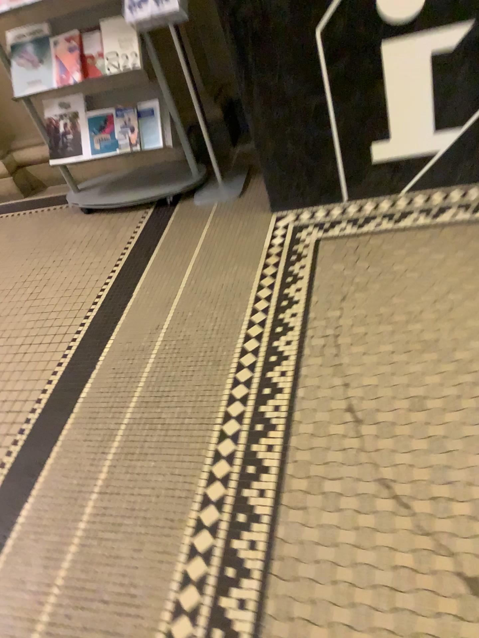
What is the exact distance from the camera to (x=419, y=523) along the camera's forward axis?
1110mm

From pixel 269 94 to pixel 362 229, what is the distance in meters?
0.58

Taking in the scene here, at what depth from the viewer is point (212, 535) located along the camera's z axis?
4.03ft

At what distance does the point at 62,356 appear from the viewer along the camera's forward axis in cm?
188

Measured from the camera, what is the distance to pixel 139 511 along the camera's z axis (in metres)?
1.33

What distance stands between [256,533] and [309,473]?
0.19 metres

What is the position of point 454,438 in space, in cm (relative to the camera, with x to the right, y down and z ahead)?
(50, 29, 122)

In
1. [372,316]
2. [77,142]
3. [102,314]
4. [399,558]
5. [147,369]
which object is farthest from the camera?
[77,142]

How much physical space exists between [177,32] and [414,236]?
1.48m

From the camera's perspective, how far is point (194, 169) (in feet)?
8.27

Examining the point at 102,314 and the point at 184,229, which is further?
the point at 184,229

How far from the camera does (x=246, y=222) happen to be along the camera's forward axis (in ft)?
7.11

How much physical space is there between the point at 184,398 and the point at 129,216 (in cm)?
123

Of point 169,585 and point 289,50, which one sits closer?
point 169,585

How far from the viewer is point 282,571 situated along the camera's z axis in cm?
113

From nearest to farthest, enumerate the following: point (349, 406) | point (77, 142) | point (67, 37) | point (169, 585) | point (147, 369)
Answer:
point (169, 585) → point (349, 406) → point (147, 369) → point (67, 37) → point (77, 142)

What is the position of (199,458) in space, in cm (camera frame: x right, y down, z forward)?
(-10, 39, 140)

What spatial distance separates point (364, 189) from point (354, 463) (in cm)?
115

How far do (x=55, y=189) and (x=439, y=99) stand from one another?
6.70 ft

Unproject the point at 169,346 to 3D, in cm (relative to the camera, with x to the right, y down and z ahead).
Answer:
(-23, 11, 176)

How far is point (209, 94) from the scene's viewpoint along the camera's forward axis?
2721 mm

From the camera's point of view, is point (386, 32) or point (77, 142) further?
point (77, 142)

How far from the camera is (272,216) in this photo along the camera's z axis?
2129 mm
